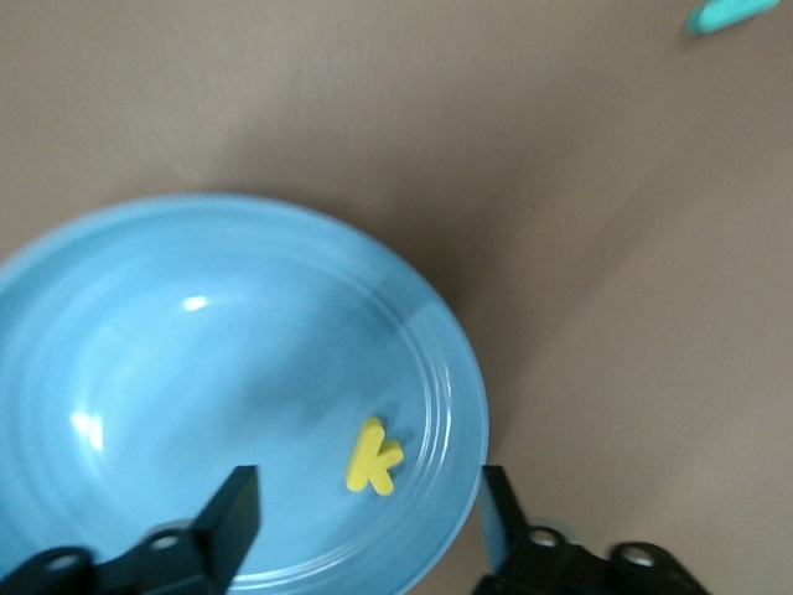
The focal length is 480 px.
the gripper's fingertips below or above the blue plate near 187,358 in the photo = Below
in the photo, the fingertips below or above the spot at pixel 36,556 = Above
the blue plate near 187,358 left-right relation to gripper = Left
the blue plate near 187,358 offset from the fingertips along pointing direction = 1 inch
